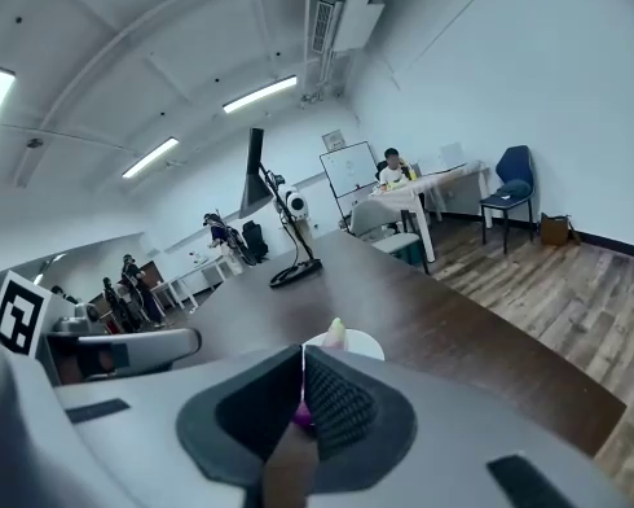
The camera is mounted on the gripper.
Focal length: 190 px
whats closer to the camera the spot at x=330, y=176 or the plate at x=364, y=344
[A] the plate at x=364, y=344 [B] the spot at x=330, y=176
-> A
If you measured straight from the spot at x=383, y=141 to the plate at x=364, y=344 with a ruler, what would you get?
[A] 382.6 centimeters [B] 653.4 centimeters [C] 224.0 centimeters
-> A
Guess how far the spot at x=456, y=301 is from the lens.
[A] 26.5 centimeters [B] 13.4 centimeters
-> A
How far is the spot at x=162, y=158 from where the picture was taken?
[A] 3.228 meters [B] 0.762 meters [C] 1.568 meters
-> A
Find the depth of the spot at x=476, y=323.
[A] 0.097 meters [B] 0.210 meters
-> B
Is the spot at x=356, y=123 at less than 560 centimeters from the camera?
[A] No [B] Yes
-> B
